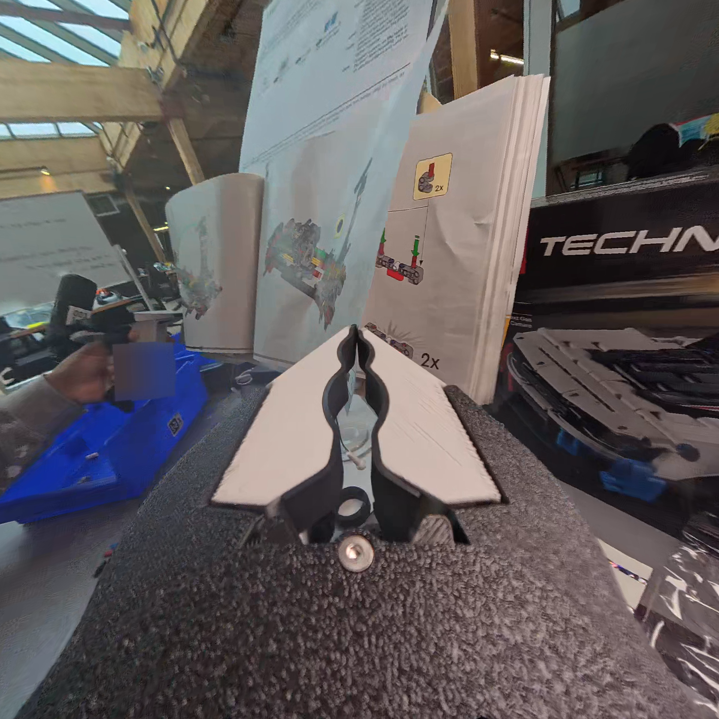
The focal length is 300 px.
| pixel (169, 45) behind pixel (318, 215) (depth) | 3.599 m. |
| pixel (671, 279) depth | 0.175 m. |
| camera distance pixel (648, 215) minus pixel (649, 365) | -0.028 m. |
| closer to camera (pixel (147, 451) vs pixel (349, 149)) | Pixel (349, 149). |
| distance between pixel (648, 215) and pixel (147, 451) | 0.611 m. |
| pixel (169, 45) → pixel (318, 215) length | 5.813 m. |
